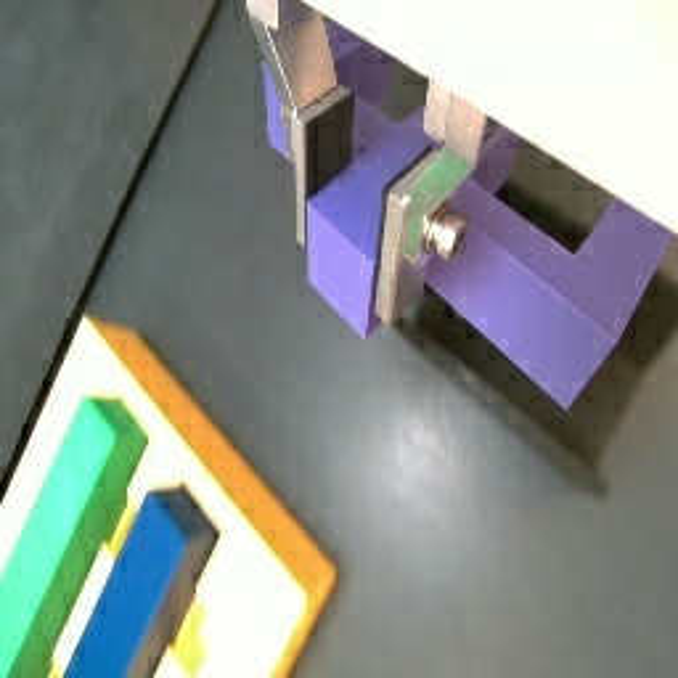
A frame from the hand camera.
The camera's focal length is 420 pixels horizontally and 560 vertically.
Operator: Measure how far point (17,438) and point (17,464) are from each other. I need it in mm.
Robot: 22 mm
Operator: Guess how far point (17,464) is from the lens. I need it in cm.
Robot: 40.1 cm
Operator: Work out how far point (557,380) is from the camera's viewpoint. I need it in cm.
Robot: 14.3 cm
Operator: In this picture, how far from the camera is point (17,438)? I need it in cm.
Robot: 39.5 cm
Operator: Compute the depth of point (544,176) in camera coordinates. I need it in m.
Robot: 0.258 m
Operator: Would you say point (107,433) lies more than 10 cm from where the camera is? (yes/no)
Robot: yes
